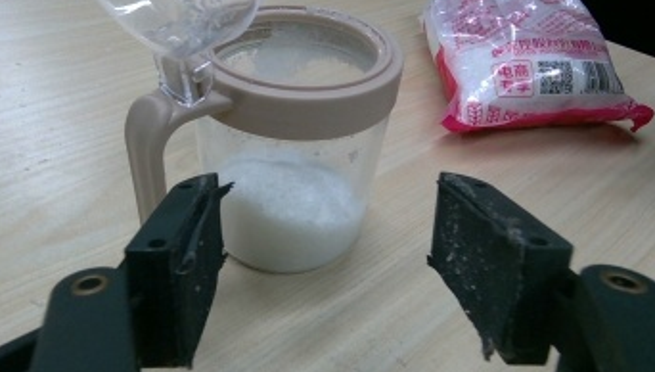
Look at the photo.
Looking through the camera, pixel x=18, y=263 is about 17.4 cm away.
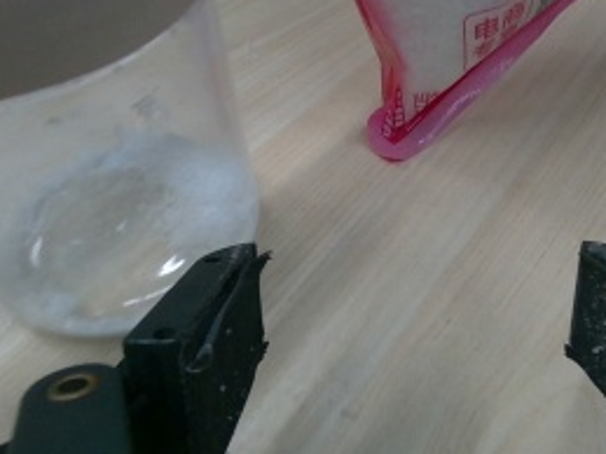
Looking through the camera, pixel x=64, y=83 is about 8.4 cm away.
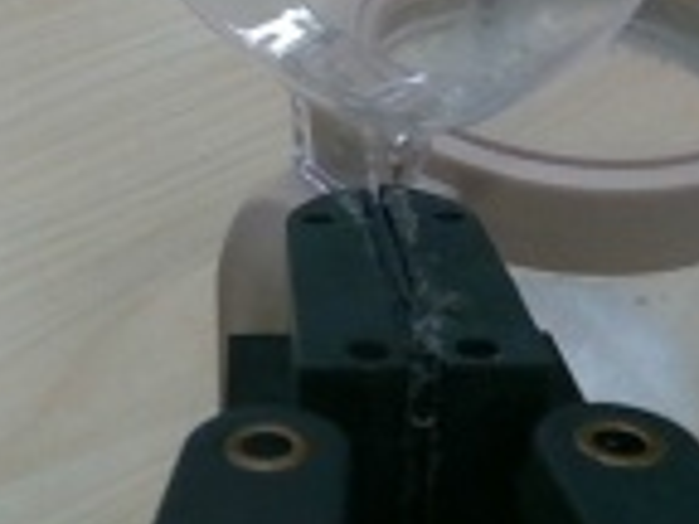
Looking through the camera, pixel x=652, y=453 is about 7.5 cm away.
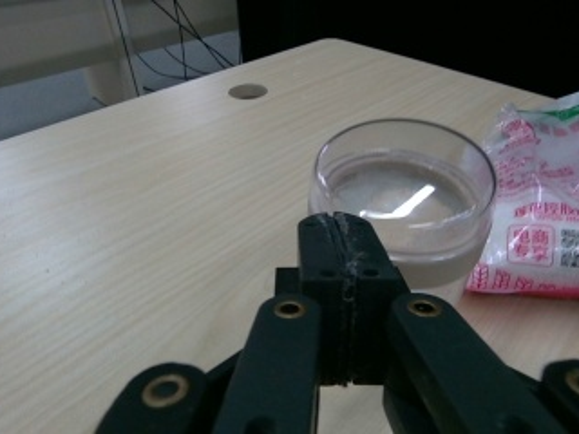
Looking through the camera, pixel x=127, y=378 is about 20.9 cm away.
